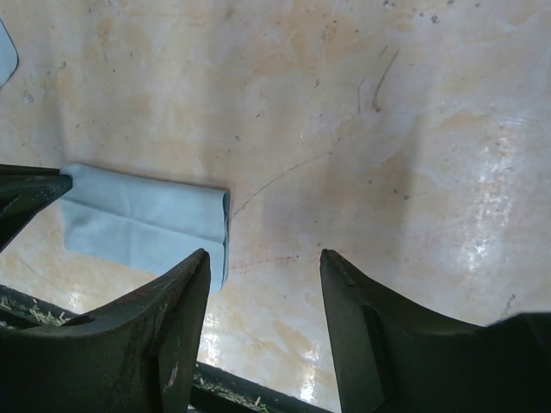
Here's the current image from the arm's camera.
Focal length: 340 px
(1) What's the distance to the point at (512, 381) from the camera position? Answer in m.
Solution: Depth: 0.038 metres.
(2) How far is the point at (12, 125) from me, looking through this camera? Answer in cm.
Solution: Looks like 24.3 centimetres.
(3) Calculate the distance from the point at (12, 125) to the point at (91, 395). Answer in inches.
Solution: Close to 10.4 inches.
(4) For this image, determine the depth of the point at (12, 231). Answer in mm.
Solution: The point at (12, 231) sits about 210 millimetres away.
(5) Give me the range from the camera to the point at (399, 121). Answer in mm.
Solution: Close to 152 millimetres.
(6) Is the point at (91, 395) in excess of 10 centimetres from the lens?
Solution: no
